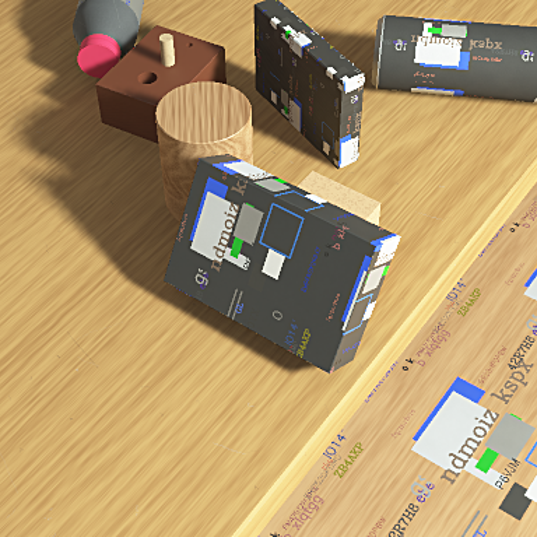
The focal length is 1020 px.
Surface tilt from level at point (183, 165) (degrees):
90
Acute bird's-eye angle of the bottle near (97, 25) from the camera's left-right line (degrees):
88
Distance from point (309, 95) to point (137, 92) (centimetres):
11.9
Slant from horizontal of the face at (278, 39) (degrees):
90
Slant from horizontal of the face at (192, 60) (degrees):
0
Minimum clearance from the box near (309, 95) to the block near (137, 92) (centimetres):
2.3
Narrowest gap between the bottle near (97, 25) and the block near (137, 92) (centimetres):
0.9
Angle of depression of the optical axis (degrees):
49
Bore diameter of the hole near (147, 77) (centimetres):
1.4
